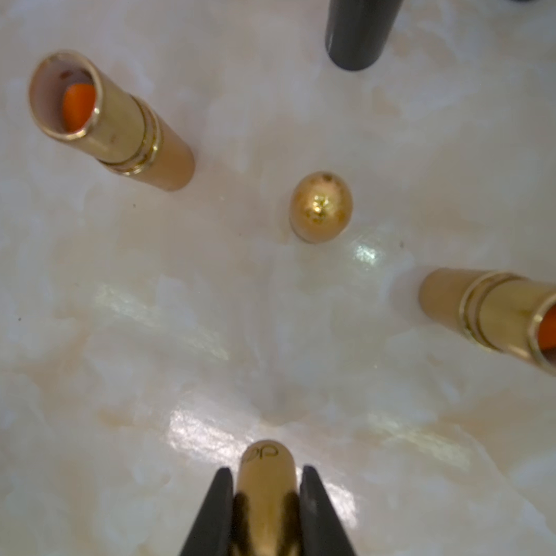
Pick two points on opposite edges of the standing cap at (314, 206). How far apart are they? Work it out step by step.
Physical size ≈ 1.6 cm
Opposite edges: (290, 202), (351, 214)
Size in the image = √((351 − 290)² + (214 − 202)²) = 62 px
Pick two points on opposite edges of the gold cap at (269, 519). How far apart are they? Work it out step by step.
Physical size ≈ 1.5 cm
Opposite edges: (233, 518), (299, 521)
Size in the image = √((299 − 233)² + (521 − 518)²) = 66 px
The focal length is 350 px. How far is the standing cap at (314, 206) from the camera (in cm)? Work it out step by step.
Distance = focal length × physical size / size in the image = 350 × 1.6 / 62 = 9.0 cm
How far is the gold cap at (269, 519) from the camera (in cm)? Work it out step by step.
Distance = focal length × physical size / size in the image = 350 × 1.5 / 66 = 8.0 cm
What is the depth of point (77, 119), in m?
0.074
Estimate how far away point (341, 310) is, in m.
0.126
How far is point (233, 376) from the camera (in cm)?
13.2
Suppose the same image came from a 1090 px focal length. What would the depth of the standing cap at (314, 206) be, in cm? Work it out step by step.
Distance = focal length × physical size / size in the image = 1090 × 1.6 / 62 = 28.1 cm
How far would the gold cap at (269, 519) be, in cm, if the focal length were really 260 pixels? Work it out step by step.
Distance = focal length × physical size / size in the image = 260 × 1.5 / 66 = 5.9 cm
